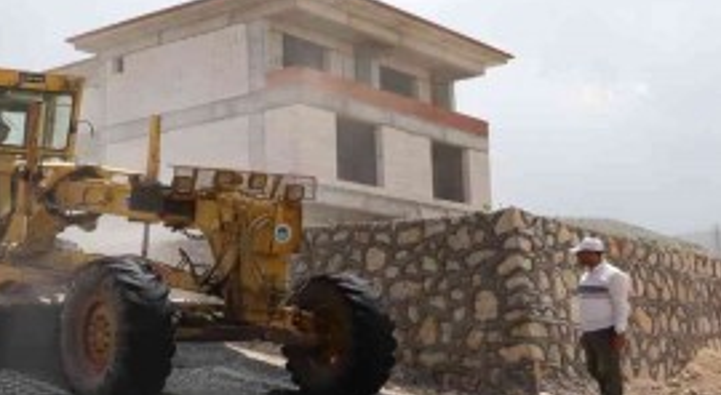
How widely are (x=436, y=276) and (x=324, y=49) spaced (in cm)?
1773

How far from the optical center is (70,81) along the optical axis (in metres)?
11.0

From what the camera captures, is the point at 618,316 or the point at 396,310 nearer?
the point at 618,316

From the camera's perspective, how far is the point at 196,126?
87.1 feet

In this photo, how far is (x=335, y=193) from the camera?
1008 inches

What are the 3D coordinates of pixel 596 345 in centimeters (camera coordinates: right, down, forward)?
(209, 131, 942)

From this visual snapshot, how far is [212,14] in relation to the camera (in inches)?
1047

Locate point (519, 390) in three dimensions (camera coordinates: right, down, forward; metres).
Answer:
(1.51, 1.84, 10.09)

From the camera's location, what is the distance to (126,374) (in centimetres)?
704

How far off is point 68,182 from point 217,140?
655 inches

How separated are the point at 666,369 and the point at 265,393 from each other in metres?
5.78

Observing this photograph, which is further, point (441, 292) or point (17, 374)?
point (441, 292)

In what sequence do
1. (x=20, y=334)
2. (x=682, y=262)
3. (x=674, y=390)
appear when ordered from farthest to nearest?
(x=682, y=262)
(x=674, y=390)
(x=20, y=334)

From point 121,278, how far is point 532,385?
175 inches

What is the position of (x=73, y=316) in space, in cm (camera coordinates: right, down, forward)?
(-204, 85, 757)

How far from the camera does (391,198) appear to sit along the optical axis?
2760 centimetres

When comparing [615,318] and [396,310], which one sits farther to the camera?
[396,310]

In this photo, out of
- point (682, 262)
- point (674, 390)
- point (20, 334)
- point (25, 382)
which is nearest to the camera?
point (25, 382)

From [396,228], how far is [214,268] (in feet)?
12.2

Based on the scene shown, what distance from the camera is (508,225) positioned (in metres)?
10.5

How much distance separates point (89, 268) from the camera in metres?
7.56

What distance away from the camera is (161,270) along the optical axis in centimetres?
839

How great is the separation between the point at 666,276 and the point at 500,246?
3.28 m
